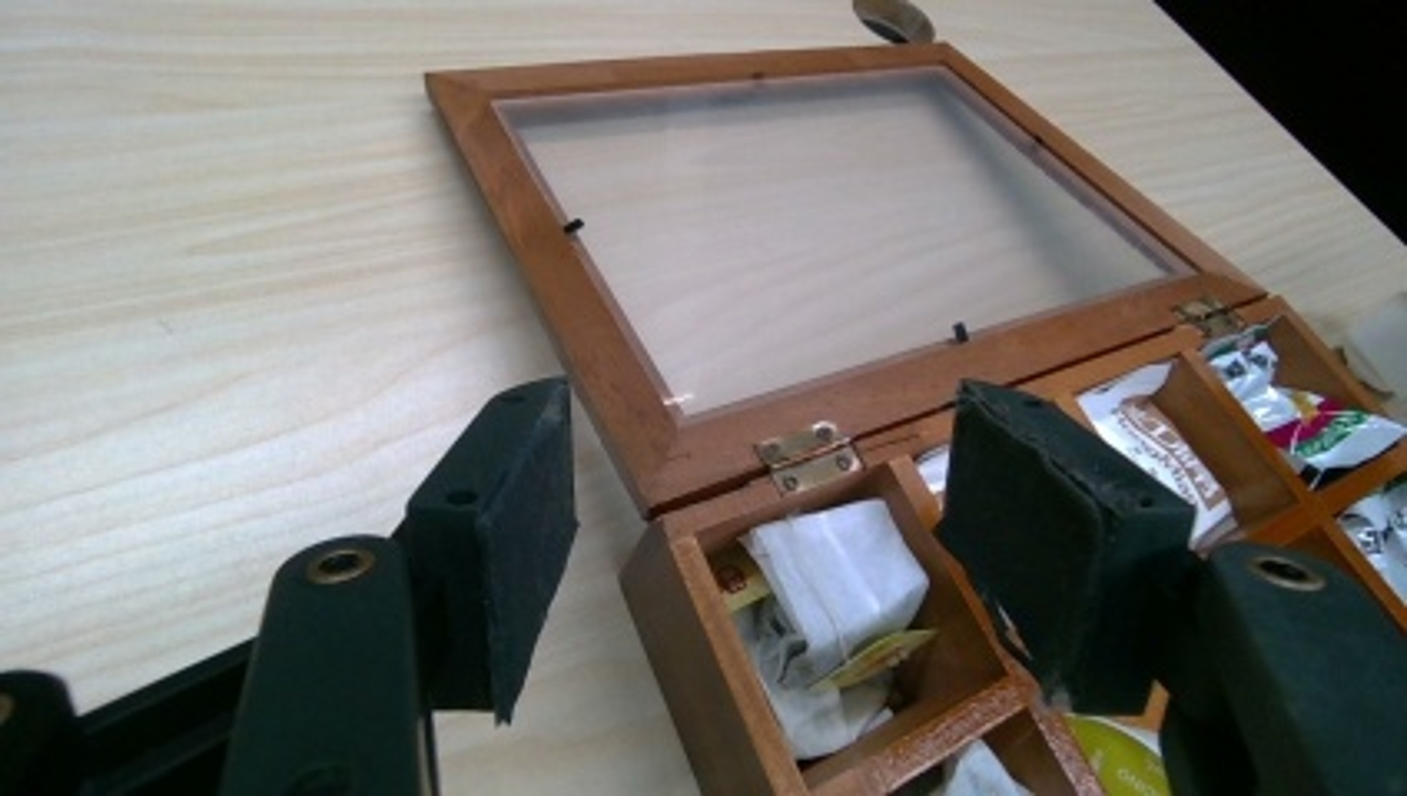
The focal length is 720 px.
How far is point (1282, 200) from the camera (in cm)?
41.3
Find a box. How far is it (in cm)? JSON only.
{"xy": [817, 237], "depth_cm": 29.2}
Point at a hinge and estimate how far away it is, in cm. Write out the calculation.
Pixel: (808, 456)
Edge pixels: (799, 432), (817, 485)
Apparent size = sqrt((817 - 799)^2 + (485 - 432)^2) = 56 px
Actual size: about 1.4 cm
Depth = focal length * actual size / apparent size = 720 * 1.4 / 56 = 18.0 cm
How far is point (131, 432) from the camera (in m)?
0.186
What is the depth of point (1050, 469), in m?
0.081
